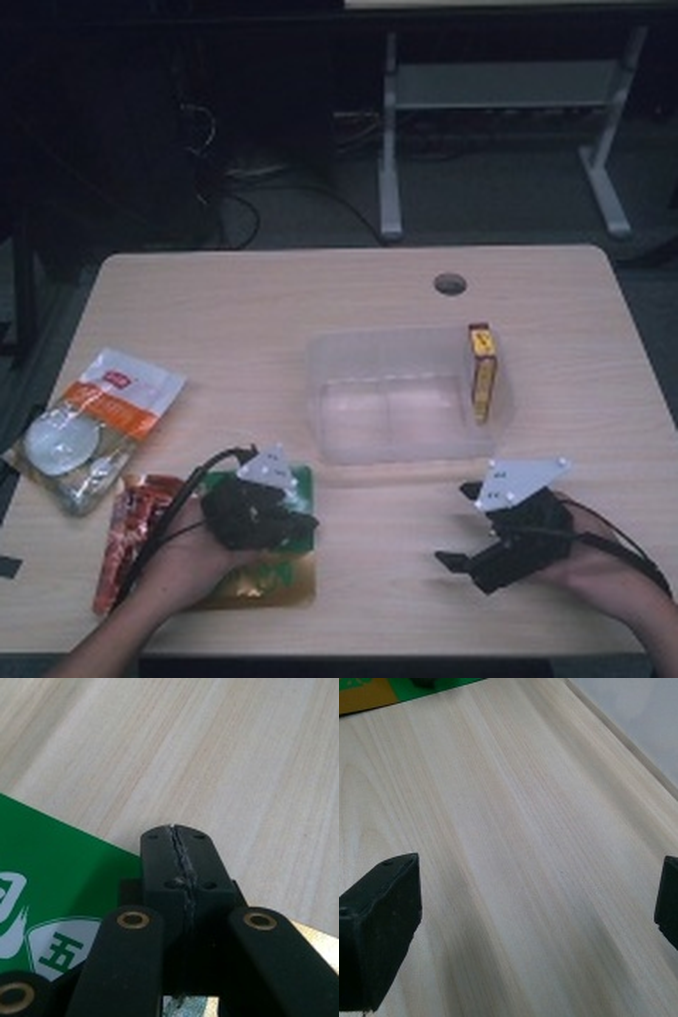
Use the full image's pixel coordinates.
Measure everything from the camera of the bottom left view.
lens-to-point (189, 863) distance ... 85 mm
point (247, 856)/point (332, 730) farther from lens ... Point (332, 730)
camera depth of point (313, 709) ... 148 mm
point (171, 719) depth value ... 134 mm
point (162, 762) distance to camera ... 127 mm
